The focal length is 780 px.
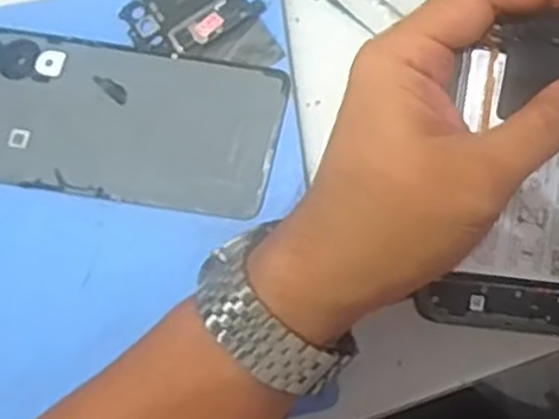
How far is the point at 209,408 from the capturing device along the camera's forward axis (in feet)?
0.996

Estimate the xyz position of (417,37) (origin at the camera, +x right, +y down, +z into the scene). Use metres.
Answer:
(0.049, -0.061, 0.272)

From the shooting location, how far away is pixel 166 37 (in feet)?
1.333

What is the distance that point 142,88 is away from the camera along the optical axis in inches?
15.91

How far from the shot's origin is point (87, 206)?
40.0 centimetres

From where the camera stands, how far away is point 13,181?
0.407m

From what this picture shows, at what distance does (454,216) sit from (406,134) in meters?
0.033

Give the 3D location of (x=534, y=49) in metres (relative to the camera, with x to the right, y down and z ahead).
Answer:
(0.099, -0.062, 0.290)

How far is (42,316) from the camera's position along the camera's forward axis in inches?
15.74

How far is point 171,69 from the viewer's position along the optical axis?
40.1 centimetres

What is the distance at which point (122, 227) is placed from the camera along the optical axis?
396mm

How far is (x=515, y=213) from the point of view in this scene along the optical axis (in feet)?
0.974

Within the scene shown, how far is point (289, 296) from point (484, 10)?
12.3 cm

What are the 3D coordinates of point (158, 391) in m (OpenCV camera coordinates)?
(-0.037, 0.062, 0.308)
